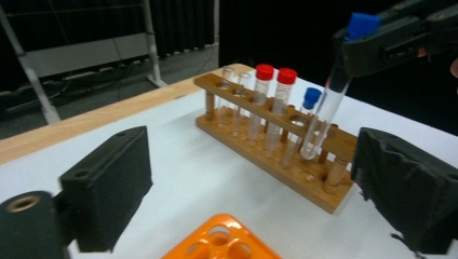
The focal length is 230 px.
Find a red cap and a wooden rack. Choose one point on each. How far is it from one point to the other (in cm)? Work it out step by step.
Red cap: at (265, 69), depth ≈ 26.1 cm
Wooden rack: at (317, 177), depth ≈ 28.9 cm
Difference across the image ≈ 14.4 cm
Depth difference = 28.9 − 26.1 = 2.8 cm
Total distance = √(difference across the image² + depth difference²) = √(14.4² + 2.8²) = 14.7 cm
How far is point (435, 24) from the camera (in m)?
0.13
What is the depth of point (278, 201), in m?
0.28
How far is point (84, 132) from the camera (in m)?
0.40
